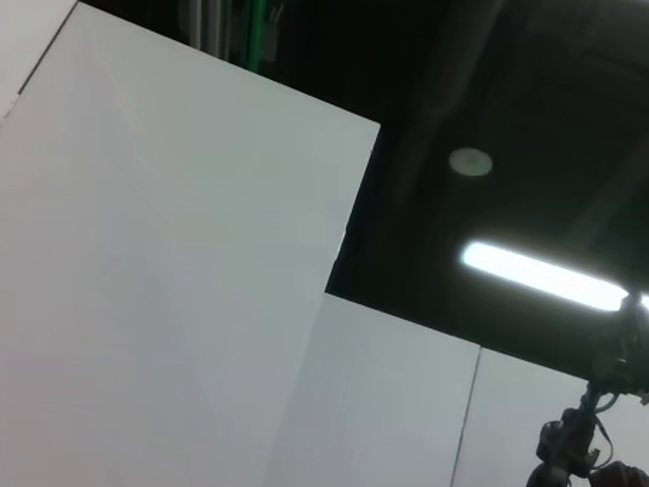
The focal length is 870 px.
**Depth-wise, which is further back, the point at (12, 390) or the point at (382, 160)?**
point at (382, 160)

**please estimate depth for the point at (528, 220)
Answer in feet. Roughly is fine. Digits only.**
12

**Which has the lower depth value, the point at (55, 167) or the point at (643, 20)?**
point at (55, 167)

